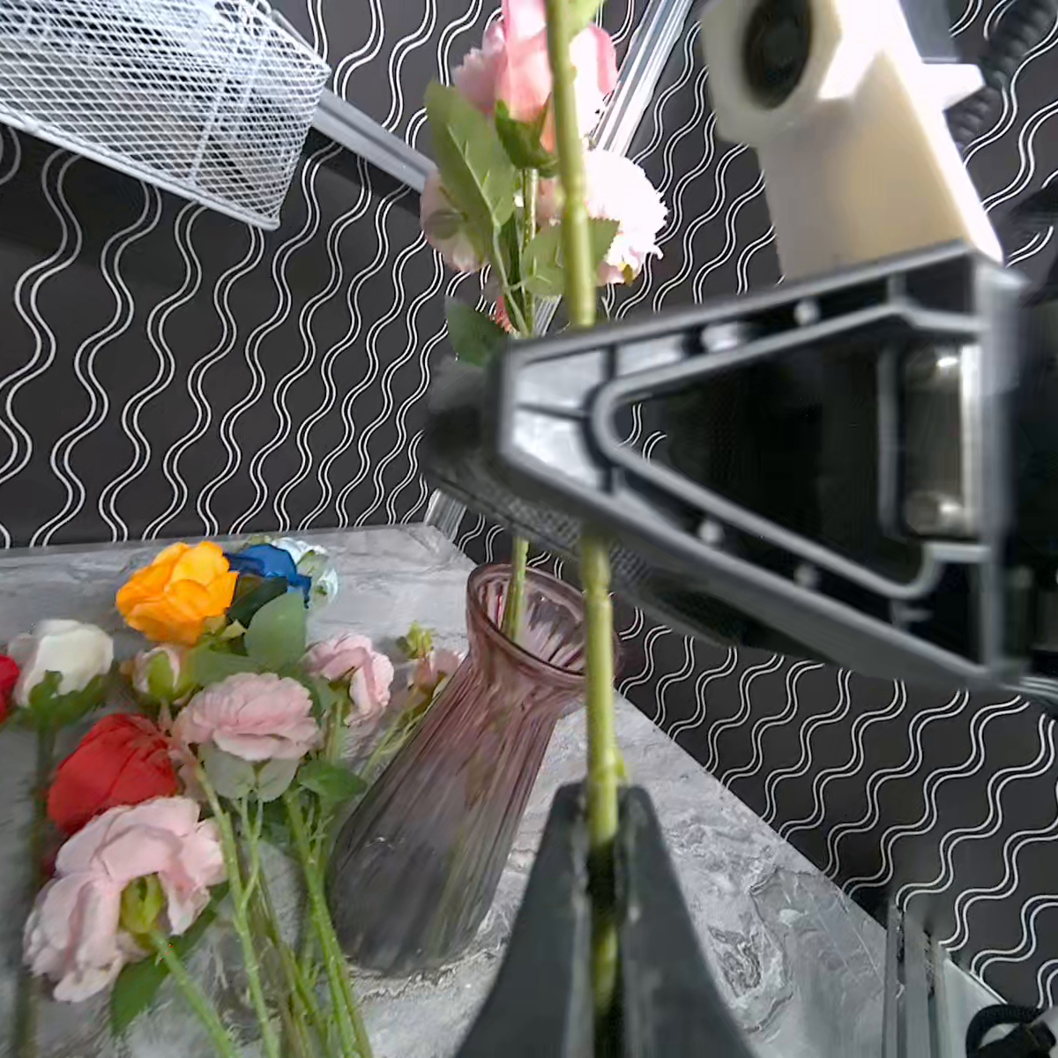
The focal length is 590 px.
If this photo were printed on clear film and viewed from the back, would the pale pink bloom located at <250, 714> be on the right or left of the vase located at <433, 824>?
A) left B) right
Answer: B
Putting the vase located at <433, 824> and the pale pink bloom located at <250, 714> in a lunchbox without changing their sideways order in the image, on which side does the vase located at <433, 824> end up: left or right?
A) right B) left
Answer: A
